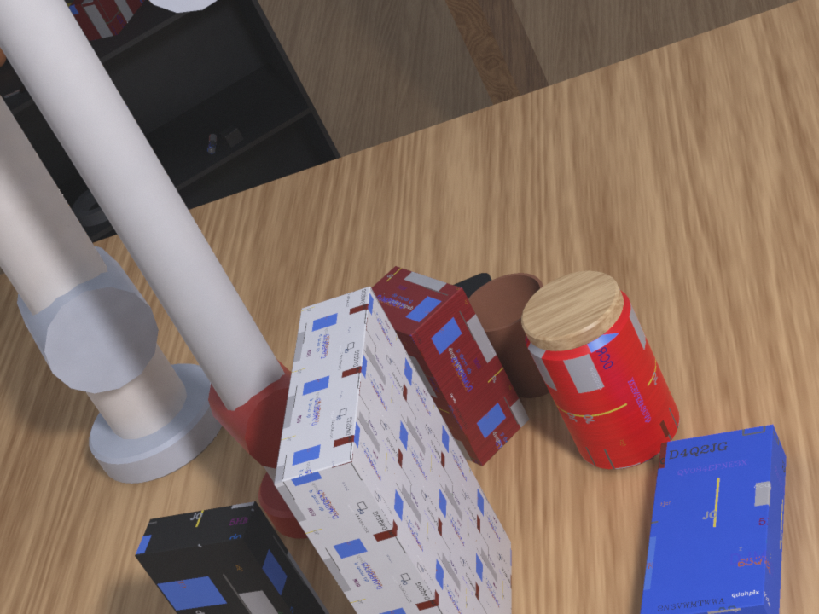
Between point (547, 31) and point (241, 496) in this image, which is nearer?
point (241, 496)

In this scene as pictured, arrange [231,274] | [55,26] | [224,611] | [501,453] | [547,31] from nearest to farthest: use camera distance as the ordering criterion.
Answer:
[55,26]
[224,611]
[501,453]
[231,274]
[547,31]

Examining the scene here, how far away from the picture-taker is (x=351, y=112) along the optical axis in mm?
3714

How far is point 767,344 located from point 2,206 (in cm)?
67.6

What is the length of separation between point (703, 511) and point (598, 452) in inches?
5.45

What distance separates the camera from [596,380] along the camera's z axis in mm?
1353

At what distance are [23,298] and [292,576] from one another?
434 mm

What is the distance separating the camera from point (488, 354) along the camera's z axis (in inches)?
57.69

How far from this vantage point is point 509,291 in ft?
5.05

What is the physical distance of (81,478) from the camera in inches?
68.25

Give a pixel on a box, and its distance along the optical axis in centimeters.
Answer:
(453, 361), 144.2 centimeters

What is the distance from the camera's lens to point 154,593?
154.4cm

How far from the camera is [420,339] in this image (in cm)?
141.4

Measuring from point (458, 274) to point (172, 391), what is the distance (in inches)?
12.11

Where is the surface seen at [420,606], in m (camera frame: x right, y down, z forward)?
(0.007, 0.205, 1.181)

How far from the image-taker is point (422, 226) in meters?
1.83

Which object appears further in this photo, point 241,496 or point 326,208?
point 326,208

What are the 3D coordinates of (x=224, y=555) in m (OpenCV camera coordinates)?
(-0.139, 0.186, 1.296)
